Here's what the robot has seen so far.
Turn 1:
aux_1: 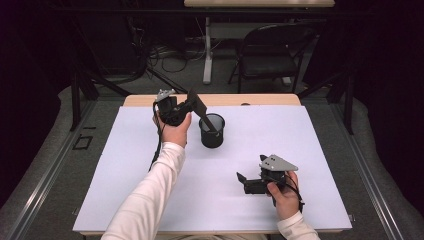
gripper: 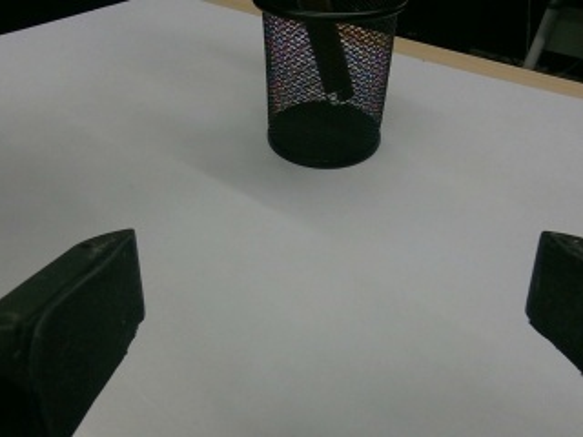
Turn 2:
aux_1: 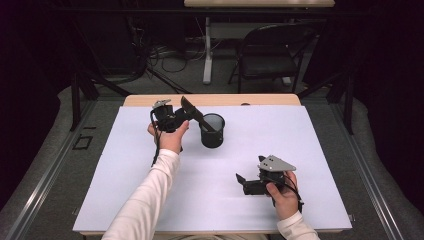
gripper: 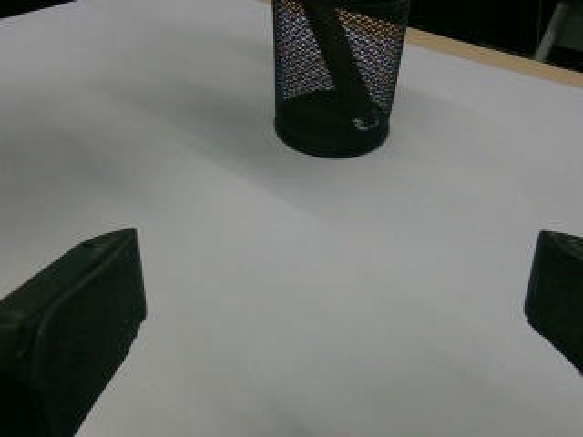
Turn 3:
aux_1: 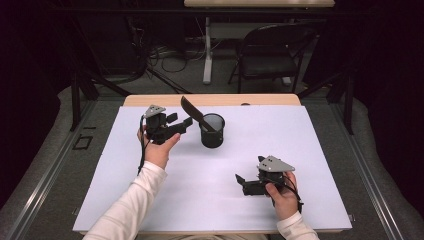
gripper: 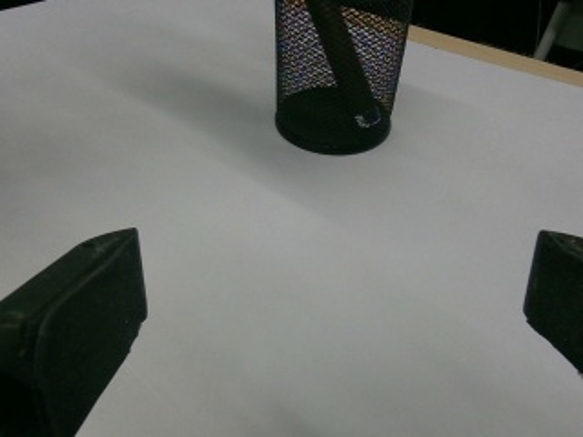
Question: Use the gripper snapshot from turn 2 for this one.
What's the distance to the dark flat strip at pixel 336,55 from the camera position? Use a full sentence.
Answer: Seen from the camera, the dark flat strip at pixel 336,55 lies at a depth of 21.6cm.

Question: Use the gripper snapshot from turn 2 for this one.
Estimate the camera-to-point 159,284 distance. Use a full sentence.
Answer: In camera coordinates, point 159,284 has a depth of 19.4cm.

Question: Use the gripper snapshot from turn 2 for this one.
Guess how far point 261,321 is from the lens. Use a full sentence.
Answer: Point 261,321 appears at a camera distance of 18.0cm.

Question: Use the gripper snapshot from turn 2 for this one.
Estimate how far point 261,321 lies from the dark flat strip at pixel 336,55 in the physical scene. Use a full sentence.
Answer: Between the dark flat strip at pixel 336,55 and point 261,321, the distance is 14.6cm.

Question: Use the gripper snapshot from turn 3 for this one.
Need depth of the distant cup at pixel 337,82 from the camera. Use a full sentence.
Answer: The camera is separated from the distant cup at pixel 337,82 by 22.8cm.

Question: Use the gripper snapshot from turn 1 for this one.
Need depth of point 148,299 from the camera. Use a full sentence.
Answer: From the lens, point 148,299 is about 19.4cm away.

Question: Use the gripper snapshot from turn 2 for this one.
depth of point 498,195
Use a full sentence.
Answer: The distance from the camera to point 498,195 is 23.9cm.

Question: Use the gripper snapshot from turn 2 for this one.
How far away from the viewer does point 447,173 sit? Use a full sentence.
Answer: Point 447,173 sits 25.4cm from the camera.

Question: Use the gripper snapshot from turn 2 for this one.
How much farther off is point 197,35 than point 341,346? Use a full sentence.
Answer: Compared with point 341,346, point 197,35 is farther from the lens by 24.0cm.

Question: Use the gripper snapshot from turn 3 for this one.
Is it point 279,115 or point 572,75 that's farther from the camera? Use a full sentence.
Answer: Checking point 279,115 against point 572,75, the farther from the camera turns out to be point 572,75.

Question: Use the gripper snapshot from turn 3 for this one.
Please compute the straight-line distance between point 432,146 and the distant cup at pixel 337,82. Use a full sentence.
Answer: The segment joining point 432,146 and the distant cup at pixel 337,82 has a length of 8.8cm.

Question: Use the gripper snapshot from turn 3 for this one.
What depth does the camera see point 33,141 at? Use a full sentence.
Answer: Point 33,141 appears at a camera distance of 27.0cm.

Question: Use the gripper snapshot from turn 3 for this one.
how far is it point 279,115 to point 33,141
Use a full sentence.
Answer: The segment joining point 279,115 and point 33,141 has a length of 16.8cm.

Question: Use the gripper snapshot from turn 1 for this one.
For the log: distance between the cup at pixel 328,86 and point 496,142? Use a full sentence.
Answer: Between the cup at pixel 328,86 and point 496,142, the distance is 14.6cm.

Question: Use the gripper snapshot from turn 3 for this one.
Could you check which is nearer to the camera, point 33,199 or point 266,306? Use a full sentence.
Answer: In the comparison between point 33,199 and point 266,306, the closer to the camera is point 266,306.

